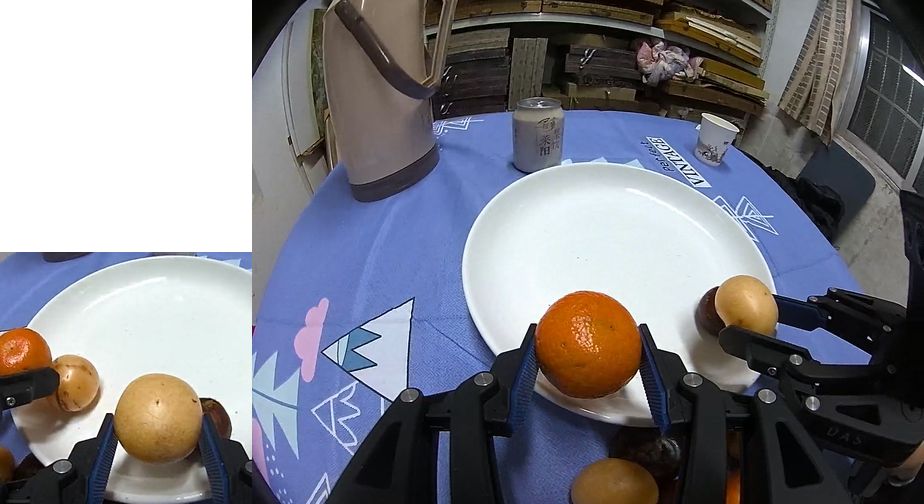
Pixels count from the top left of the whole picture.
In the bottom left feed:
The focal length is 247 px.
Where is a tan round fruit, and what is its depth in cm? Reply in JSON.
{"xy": [158, 418], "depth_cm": 10.0}
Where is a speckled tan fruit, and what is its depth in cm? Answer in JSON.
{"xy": [75, 388], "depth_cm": 16.1}
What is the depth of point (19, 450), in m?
0.171
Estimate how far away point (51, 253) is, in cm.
40.5
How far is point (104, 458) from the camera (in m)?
0.090
